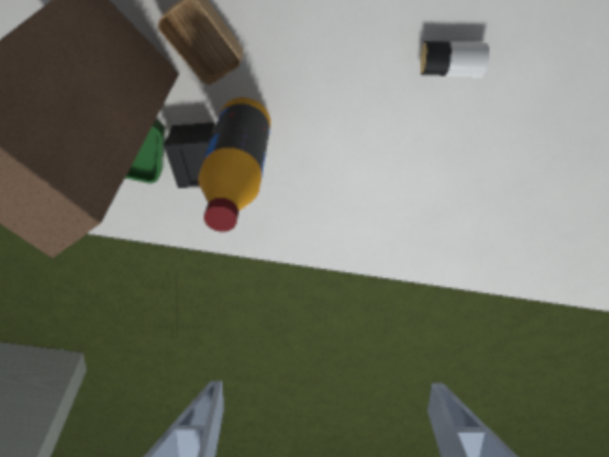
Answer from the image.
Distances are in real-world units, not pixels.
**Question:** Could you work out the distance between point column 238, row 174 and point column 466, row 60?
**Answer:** 0.248 metres

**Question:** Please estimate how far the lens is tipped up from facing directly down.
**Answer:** 41°

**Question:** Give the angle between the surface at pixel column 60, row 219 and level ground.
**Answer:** 0°

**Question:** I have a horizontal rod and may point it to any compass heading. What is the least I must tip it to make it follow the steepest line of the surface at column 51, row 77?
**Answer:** 90°

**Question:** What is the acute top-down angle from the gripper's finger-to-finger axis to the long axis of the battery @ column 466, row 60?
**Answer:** 1°

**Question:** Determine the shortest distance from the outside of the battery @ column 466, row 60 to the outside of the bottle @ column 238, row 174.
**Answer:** 0.170 metres

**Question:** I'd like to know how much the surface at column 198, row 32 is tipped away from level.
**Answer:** 0°

